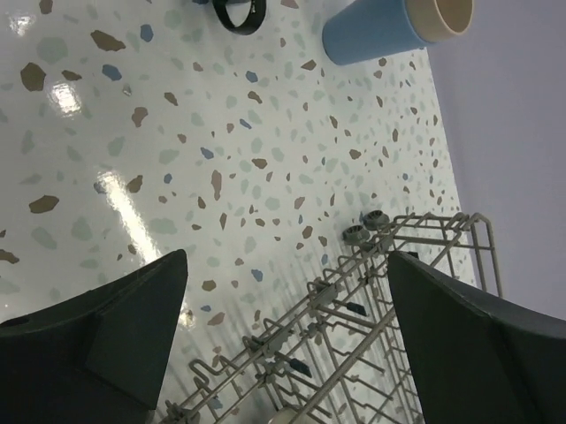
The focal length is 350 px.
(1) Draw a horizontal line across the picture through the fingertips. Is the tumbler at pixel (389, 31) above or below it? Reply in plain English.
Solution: The tumbler at pixel (389, 31) appears above the fingertips in the picture.
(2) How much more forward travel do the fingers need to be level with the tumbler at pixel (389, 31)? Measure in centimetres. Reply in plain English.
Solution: About 30.9 cm along the axis.
